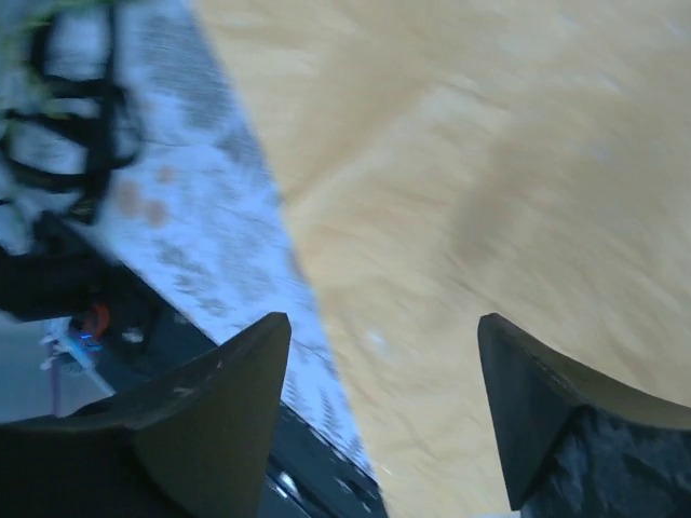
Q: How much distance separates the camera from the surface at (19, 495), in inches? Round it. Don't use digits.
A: Two inches
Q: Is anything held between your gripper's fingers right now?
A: No, there is nothing held between my gripper's fingers.
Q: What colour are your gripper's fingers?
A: Dark grey or black
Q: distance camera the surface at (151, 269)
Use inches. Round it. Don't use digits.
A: Eighteen inches
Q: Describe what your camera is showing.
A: My open gripper is above a wrinkled tan sheet-like surface, with a bluish-white patterned area and some blurry dark objects along the left side.
